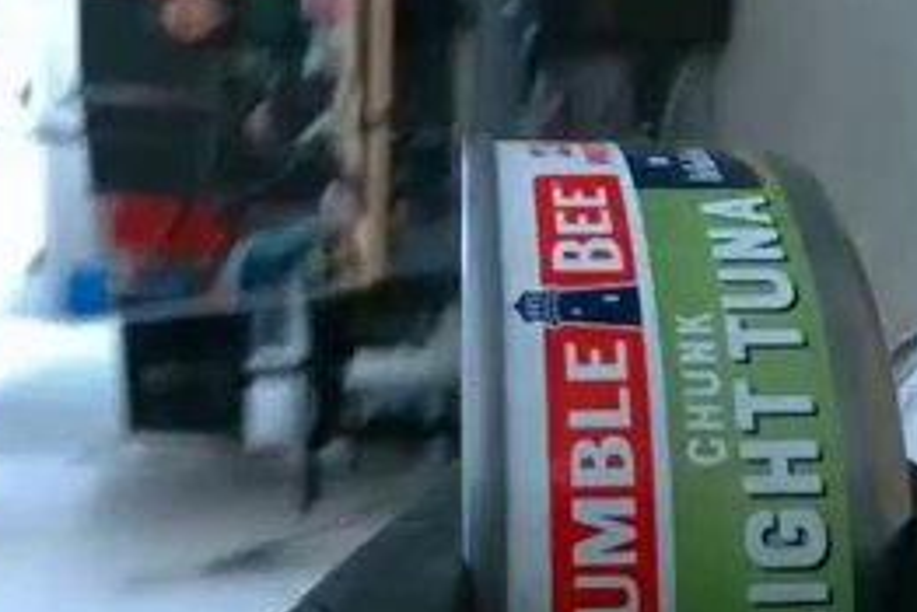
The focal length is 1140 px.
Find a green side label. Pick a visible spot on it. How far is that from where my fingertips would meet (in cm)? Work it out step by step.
Where the fingertips would meet: pixel (676, 511), depth ≈ 11.0 cm
Green side label: pixel (792, 424), depth ≈ 8.5 cm
Ahead = object depth − fingertip depth = 8.5 − 11.0 = -2.5 cm
Right of the fingertips ≈ 0.6 cm
Down from the fingertips ≈ -1.1 cm
Straight-line distance = √(ahead² + right² + down²) = √((-2.5)² + 0.6² + (-1.1)²) = 2.8 cm
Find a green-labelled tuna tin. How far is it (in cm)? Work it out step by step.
Position in the image: (670, 554)
Opposite edges: (498, 538), (887, 538)
Apparent span = 887 − 498 = 389 px
Actual span ≈ 2.9 cm
Distance = focal length × actual span ÷ apparent span = 1140 × 2.9 ÷ 389 = 8.5 cm
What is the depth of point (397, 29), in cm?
300.3
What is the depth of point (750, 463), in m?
0.08
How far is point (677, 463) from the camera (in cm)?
8.3
